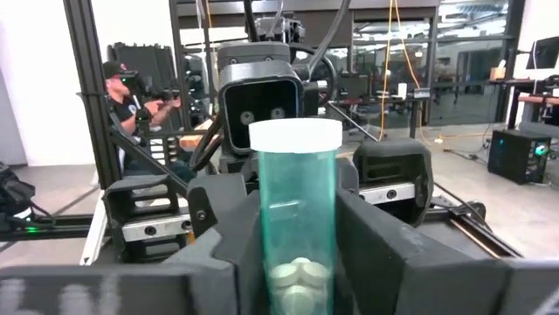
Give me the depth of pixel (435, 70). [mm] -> 4316 mm
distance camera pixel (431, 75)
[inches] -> 169.9 in
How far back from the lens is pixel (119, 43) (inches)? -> 148.6 in
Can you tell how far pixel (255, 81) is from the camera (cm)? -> 16.1 cm
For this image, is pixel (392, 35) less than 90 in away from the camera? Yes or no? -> no
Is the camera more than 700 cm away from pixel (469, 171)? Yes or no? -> no
